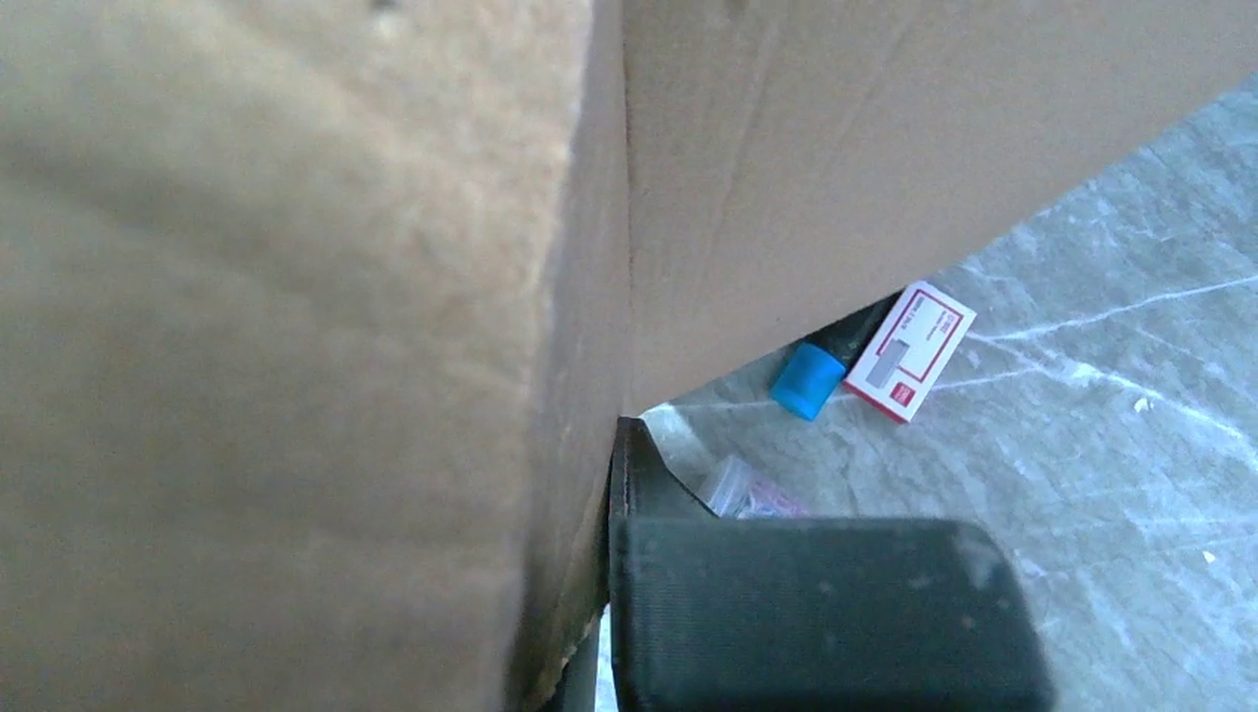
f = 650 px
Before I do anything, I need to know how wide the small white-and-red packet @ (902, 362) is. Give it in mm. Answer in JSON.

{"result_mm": 36}

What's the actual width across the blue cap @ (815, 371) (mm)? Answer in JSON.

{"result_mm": 26}

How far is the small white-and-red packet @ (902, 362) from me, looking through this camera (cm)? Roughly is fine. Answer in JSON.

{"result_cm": 32}

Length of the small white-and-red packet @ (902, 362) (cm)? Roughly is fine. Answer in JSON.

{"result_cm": 7}

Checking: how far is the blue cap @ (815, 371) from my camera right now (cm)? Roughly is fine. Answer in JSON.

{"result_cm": 32}

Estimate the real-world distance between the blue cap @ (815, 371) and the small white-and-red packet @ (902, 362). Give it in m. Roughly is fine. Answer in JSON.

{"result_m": 0.04}

